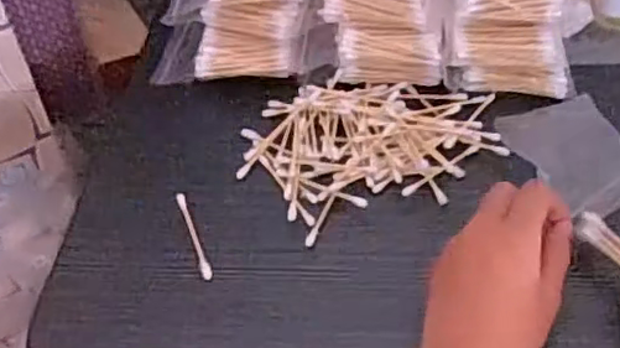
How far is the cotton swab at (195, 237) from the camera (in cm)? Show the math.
Opposite edges: (180, 192), (209, 281)
Actual span ≈ 5.7 cm
Span in pixels = √((209 − 180)² + (281 − 192)²) = 94 px
Focal length ≈ 740 px
Distance from the camera = focal length × actual span / span in pixels = 740 × 5.7 / 94 = 44.9 cm
